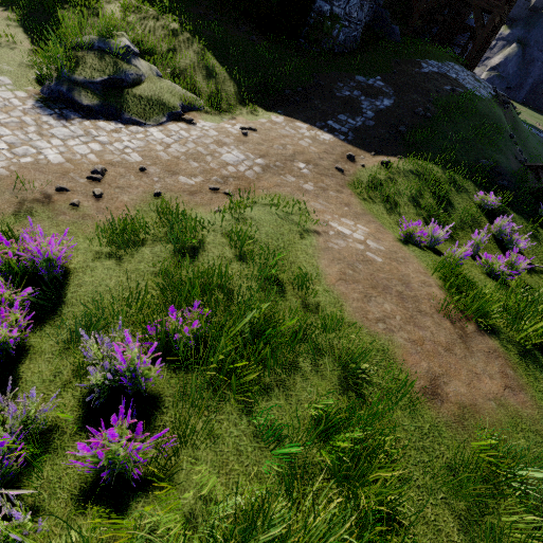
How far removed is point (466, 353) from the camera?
17.1 ft

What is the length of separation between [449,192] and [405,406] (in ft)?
25.5

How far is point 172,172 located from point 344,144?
6.13m

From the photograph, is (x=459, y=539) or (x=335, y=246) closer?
(x=459, y=539)

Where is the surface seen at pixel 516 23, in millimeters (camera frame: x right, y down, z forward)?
(33884, -34391, 44352)

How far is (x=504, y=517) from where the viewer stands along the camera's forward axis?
12.1ft

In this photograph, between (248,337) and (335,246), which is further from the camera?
(335,246)

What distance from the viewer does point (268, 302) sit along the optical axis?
455cm

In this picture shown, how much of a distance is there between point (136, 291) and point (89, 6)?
14431 millimetres

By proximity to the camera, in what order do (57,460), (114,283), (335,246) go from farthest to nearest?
(335,246) → (114,283) → (57,460)

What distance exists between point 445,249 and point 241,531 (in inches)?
297

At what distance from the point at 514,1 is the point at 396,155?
19.4m

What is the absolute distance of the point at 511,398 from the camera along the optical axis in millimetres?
4855

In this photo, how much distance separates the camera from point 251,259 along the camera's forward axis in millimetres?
5447

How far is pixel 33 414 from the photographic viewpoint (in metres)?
3.14

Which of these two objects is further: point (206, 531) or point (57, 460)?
point (57, 460)

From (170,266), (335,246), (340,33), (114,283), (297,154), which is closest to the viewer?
(114,283)

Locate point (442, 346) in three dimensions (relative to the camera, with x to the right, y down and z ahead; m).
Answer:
(2.57, 1.11, 5.14)

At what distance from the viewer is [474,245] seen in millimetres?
8091

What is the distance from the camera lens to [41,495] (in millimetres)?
2813

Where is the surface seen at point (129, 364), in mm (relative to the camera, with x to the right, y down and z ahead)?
(-1467, 949, 3594)

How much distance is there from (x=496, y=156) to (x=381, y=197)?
5.76 meters

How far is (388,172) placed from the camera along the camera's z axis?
1031cm
